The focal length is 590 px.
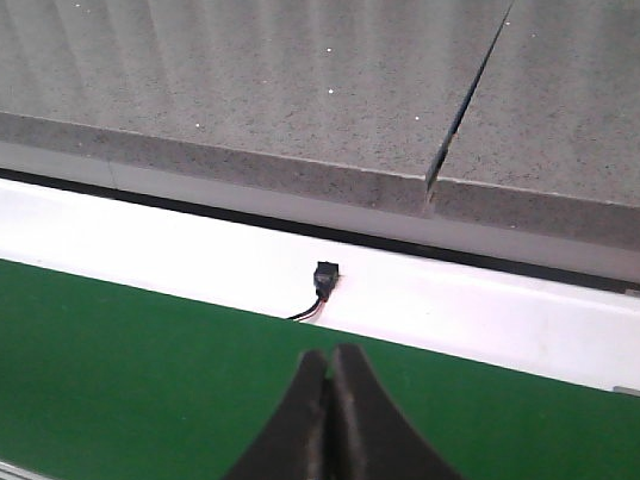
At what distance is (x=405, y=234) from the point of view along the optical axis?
1.829 feet

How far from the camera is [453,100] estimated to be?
613 millimetres

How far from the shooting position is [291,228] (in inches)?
23.99

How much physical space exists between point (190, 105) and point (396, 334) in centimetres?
33.7

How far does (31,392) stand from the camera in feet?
1.225

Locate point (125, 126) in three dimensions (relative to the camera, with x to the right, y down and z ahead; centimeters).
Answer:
(-19.8, -11.5, 60.2)

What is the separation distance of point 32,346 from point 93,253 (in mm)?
202

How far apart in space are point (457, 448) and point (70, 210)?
0.509 meters

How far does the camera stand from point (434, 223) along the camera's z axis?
0.534 m

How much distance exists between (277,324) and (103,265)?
0.838 feet

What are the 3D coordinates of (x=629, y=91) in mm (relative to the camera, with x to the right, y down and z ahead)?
(322, -155, 611)

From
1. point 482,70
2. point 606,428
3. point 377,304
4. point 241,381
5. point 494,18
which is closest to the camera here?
point 606,428

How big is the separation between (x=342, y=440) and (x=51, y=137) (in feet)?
2.114

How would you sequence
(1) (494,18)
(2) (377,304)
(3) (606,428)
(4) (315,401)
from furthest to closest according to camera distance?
1. (1) (494,18)
2. (2) (377,304)
3. (3) (606,428)
4. (4) (315,401)

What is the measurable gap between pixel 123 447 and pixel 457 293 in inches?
11.95

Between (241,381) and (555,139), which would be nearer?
(241,381)

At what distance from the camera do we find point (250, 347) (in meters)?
0.391

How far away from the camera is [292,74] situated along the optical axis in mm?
689

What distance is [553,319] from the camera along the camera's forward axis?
0.488m

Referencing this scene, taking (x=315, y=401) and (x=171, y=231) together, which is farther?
(x=171, y=231)

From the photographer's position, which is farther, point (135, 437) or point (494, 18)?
point (494, 18)

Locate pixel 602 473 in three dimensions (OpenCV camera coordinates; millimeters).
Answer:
(147, 121, 308)

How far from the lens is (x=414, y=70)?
68.0cm
